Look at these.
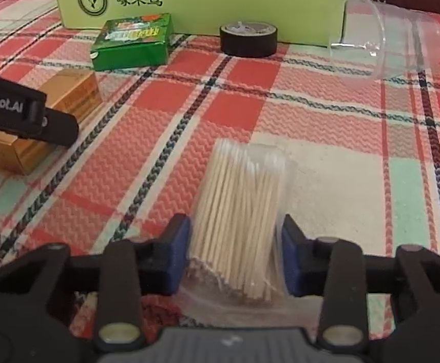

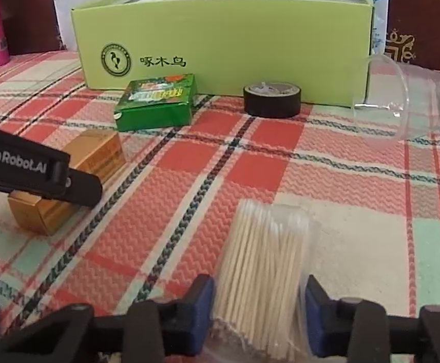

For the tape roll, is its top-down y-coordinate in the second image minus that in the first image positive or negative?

Positive

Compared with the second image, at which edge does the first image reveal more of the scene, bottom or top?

Bottom

